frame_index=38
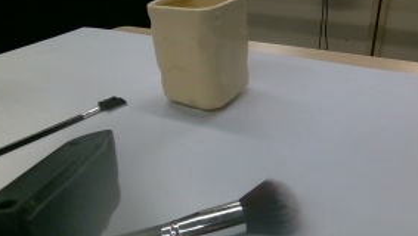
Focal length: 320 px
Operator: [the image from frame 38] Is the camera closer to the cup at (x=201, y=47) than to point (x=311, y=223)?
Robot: nope
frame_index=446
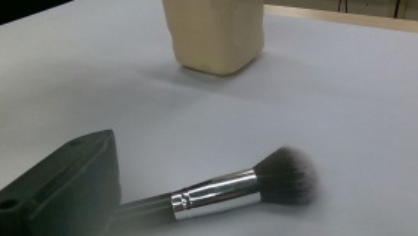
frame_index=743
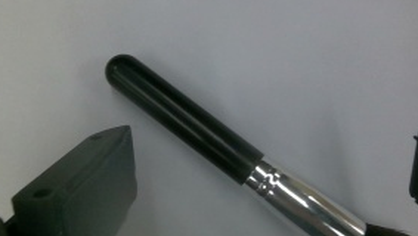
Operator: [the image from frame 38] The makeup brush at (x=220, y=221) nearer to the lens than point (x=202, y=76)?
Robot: yep
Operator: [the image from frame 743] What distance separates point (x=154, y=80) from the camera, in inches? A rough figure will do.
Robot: 6
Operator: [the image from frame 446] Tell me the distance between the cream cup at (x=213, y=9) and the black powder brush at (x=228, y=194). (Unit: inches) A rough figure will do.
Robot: 7
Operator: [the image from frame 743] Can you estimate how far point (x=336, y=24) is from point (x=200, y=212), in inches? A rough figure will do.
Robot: 4
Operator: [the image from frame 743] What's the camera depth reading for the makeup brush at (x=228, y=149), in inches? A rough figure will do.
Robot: 5
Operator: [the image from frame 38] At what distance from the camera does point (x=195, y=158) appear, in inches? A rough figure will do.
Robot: 11
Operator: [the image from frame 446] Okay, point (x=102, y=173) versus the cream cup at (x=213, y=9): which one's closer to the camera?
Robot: point (x=102, y=173)
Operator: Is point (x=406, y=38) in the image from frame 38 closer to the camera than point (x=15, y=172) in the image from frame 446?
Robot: nope
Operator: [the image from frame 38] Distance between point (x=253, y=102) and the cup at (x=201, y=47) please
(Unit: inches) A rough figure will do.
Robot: 4
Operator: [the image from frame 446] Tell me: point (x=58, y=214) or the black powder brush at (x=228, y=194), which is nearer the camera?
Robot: point (x=58, y=214)
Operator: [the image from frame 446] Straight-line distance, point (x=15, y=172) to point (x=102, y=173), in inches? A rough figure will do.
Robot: 8
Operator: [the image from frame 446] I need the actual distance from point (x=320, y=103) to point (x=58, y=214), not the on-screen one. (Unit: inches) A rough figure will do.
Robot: 10
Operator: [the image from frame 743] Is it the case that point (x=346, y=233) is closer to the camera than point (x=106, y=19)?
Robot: yep
